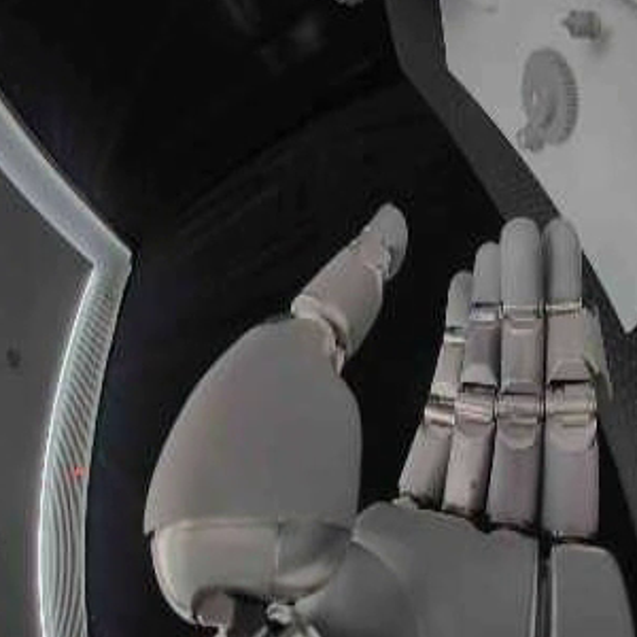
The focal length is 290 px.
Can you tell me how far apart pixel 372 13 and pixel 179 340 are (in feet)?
4.051

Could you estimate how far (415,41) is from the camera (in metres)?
0.442

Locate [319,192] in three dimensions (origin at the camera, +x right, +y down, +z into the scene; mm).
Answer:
(-5, -385, 1085)

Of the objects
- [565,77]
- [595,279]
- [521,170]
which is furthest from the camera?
[521,170]

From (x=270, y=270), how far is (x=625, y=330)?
3.253ft

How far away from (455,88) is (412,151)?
27.66 inches

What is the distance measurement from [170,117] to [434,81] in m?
1.094

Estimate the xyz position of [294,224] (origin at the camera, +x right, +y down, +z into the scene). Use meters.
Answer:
(-0.096, -0.279, 1.074)

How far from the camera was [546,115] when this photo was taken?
0.506 ft

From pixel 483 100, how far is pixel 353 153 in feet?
2.861

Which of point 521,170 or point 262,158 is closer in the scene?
point 521,170

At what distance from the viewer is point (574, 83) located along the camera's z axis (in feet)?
0.409

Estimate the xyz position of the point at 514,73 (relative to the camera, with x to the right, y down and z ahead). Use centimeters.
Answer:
(17.0, -19.1, 19.4)

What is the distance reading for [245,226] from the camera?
1.188m

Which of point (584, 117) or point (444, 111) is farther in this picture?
point (444, 111)

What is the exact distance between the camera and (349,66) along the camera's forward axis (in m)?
1.072

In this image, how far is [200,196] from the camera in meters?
1.423

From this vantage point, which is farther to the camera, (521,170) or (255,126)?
(255,126)

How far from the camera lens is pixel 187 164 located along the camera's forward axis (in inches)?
49.90

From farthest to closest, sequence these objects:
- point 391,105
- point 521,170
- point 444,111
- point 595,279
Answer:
point 391,105 → point 444,111 → point 521,170 → point 595,279

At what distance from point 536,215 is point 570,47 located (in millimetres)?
173

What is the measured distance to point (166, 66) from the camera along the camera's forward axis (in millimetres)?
861

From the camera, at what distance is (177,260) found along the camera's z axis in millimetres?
1330
